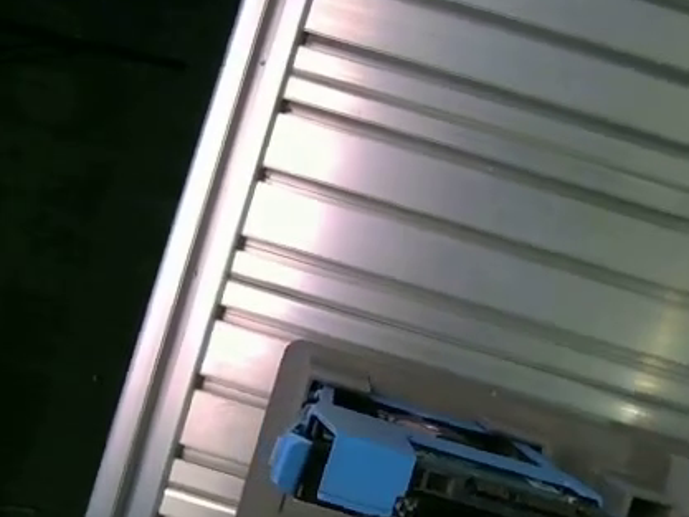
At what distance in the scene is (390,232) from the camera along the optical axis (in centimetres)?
36.3

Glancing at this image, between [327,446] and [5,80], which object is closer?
[327,446]

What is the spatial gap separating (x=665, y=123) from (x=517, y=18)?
101mm

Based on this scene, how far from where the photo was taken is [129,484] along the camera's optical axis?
0.356 meters

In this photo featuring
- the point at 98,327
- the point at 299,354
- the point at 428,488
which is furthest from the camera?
the point at 98,327

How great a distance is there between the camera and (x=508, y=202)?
36.4 cm

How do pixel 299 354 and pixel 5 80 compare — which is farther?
pixel 5 80

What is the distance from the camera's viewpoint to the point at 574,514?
202mm

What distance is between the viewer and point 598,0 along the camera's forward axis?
37.0cm

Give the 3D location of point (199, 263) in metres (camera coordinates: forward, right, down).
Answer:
(0.364, -0.081, 0.003)

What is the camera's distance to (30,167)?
1186 mm

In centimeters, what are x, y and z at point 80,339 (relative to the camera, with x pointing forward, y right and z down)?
(115.9, -47.2, 14.5)

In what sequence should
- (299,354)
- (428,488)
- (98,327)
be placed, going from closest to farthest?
(428,488) < (299,354) < (98,327)

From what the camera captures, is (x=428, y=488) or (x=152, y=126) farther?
(x=152, y=126)

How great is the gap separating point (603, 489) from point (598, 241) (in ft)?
0.433

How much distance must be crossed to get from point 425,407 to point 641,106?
20.6 centimetres

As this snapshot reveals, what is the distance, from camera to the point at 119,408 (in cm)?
35.5

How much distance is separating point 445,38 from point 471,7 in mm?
23

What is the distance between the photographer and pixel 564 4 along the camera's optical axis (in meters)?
0.370

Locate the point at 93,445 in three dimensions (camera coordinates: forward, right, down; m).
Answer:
(1.143, -0.446, 0.332)

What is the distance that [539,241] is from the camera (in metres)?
0.362

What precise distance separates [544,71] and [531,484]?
0.786 ft

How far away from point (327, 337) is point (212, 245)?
8.2cm
